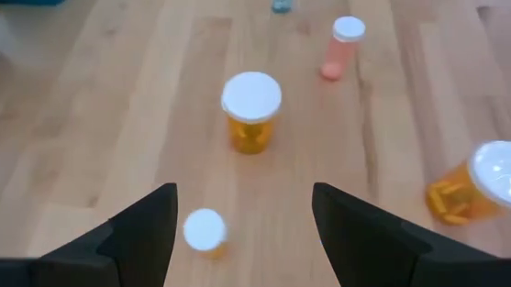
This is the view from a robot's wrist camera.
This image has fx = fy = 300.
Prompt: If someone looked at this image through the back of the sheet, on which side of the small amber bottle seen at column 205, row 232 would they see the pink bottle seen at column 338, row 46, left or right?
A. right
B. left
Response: B

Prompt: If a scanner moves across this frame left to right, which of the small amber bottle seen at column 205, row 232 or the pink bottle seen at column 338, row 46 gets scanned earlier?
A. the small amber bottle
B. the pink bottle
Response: A

